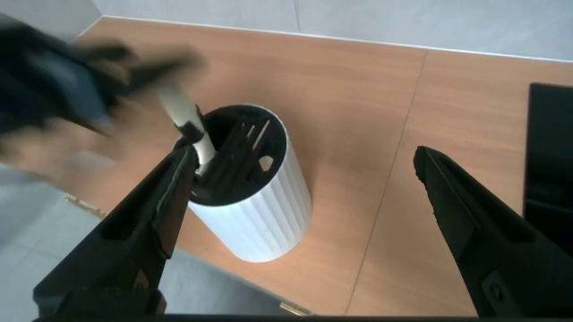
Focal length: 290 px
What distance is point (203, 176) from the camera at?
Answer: Somewhere near 32.1 centimetres.
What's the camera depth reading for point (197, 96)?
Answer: Somewhere near 74.4 centimetres.
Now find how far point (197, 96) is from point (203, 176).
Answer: Approximately 47.9 centimetres.
